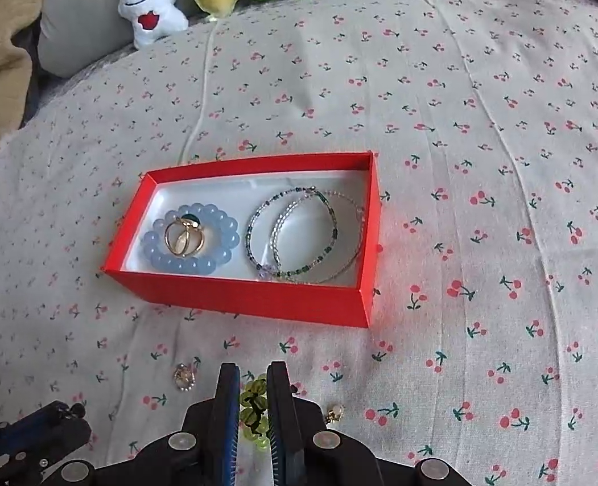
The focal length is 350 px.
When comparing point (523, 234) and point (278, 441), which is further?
point (523, 234)

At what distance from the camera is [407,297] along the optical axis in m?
0.210

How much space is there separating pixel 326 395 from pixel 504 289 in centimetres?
12.8

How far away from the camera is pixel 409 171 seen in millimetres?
255

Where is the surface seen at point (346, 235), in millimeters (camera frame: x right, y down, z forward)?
(27, -5, 200)

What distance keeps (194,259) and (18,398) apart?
24.3 centimetres

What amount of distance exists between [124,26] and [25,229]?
477 millimetres

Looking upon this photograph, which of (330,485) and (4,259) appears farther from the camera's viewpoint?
(4,259)

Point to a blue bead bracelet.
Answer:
(161, 256)

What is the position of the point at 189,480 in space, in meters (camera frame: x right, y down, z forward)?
(-0.023, 0.052, 0.061)

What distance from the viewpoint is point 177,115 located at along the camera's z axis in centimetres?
38.3

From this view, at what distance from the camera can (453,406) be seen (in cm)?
16.4

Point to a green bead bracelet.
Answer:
[253, 410]

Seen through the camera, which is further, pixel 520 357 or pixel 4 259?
pixel 4 259

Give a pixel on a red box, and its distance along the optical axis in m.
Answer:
(253,302), 0.206 m

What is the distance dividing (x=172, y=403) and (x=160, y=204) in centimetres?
15.1

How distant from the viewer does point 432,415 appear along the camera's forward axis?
16.5 cm

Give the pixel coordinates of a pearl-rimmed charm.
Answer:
[184, 376]

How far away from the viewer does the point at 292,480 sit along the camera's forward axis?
6.3 centimetres

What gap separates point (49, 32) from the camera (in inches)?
21.70

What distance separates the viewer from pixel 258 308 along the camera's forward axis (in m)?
0.214
